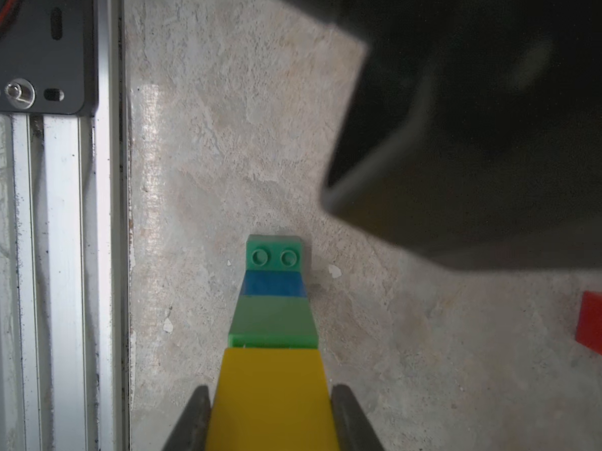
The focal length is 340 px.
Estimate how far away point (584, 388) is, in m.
0.223
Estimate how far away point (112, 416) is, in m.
0.223
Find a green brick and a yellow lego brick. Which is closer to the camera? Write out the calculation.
Green brick: at (272, 254), depth ≈ 19.4 cm
Yellow lego brick: at (272, 443), depth ≈ 7.5 cm
Comparison: 7.5 < 19.4
Closer: yellow lego brick
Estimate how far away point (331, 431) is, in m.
0.079
